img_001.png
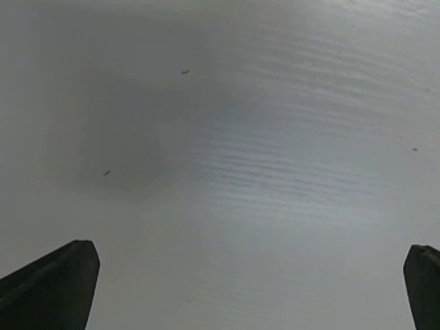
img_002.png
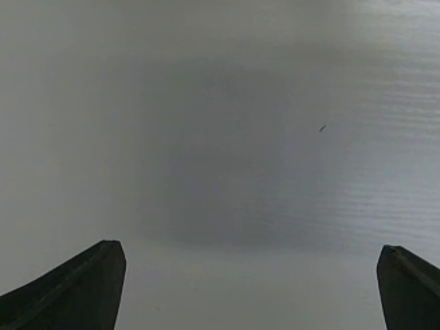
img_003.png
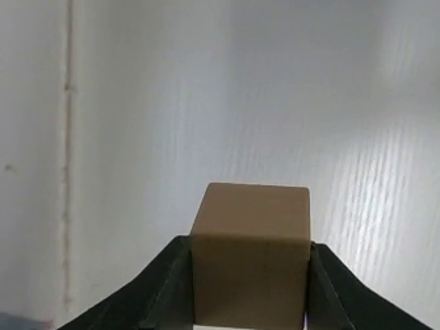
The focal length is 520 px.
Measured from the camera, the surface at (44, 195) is 0.377 m away.
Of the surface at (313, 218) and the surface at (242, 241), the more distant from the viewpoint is the surface at (313, 218).
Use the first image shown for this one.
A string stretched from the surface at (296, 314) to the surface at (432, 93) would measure 0.151 m.
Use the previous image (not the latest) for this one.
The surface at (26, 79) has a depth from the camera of 0.253 m.
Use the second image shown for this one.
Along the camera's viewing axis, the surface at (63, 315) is 0.105 m out.
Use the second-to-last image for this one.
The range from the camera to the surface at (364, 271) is 0.253 m.
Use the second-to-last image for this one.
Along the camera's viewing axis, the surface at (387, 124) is 0.227 m out.
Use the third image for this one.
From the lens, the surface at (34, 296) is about 0.401 m away.
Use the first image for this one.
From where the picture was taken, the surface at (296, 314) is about 0.309 m away.
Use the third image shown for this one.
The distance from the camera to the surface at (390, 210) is 0.321 m.
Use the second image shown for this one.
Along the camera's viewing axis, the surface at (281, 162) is 0.242 m out.
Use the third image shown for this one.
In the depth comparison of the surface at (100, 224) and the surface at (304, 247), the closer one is the surface at (304, 247).
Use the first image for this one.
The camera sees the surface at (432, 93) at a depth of 0.252 m.
